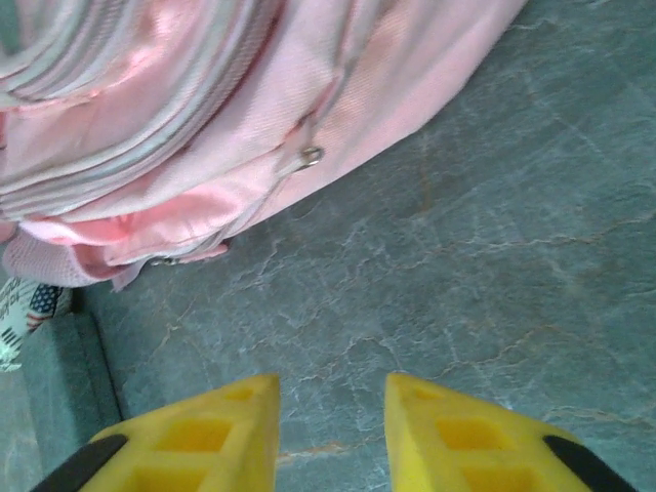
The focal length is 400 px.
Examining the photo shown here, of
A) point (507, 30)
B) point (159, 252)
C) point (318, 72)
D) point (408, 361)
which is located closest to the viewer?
point (318, 72)

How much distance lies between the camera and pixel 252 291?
205 mm

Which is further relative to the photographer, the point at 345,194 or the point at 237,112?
the point at 345,194

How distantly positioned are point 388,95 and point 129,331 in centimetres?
24.4

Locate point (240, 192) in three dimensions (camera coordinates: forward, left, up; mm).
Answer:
(141, 32, 18)

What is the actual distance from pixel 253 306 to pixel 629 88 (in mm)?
173

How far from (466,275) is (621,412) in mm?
59

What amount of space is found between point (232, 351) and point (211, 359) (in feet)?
0.065

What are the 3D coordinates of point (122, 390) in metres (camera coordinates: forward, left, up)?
(0.287, 0.151, -0.106)

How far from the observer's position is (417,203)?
151mm

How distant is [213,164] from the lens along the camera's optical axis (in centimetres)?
12.4

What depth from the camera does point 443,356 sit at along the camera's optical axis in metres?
0.148

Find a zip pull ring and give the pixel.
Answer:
[311, 157]

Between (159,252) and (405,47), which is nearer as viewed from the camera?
(405,47)

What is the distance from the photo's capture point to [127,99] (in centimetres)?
12.2

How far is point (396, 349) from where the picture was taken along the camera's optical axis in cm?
15.9

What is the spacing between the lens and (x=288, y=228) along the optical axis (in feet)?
0.621

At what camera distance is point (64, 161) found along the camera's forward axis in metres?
0.133
